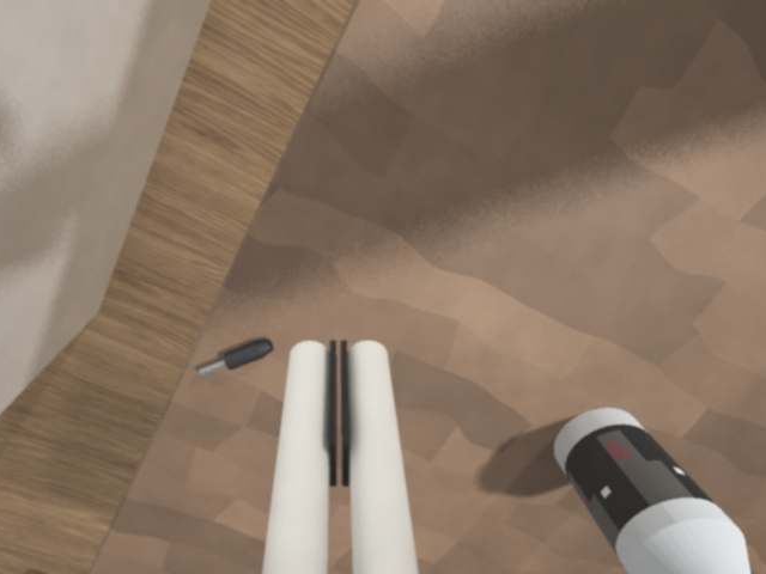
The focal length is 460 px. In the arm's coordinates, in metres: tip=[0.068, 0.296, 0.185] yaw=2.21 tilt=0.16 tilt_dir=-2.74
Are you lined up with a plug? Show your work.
Plug: at (241, 356)
Where the gripper would land: (327, 215)
Offset right in the image ≈ -0.049 m
Offset up in the image ≈ -0.077 m
Image right, in the arm's axes = (cos(yaw), sin(yaw)) = (cos(2.21), sin(2.21)) = (-0.597, 0.803)
Image up, in the arm's axes = (-sin(yaw), cos(yaw)) = (-0.803, -0.597)
Move = offset right · image right + offset up · image up = -0.049 · (-0.597, 0.803) + (-0.077) · (-0.803, -0.597) = (0.091, 0.007) m
Target = tip + move = (0.068, 0.296) + (0.091, 0.007) = (0.159, 0.303) m
Distance to move = √(0.091² + 0.007²) = 0.091 m
Lined up (within 0.02 m)? 0.091 ≥ 0.02, so no
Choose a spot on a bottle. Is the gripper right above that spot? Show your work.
Bottle: at (645, 499)
Where the gripper would land: (327, 215)
Offset right in the image ≈ 0.155 m
Offset up in the image ≈ -0.130 m
Image right, in the arm's axes = (cos(yaw), sin(yaw)) = (cos(2.21), sin(2.21)) = (-0.597, 0.803)
Image up, in the arm's axes = (-sin(yaw), cos(yaw)) = (-0.803, -0.597)
Move = offset right · image right + offset up · image up = 0.155 · (-0.597, 0.803) + (-0.130) · (-0.803, -0.597) = (0.012, 0.202) m
Target = tip + move = (0.068, 0.296) + (0.012, 0.202) = (0.080, 0.498) m
Distance to move = √(0.012² + 0.202²) = 0.202 m
Lined up (within 0.02 m)? 0.202 ≥ 0.02, so no
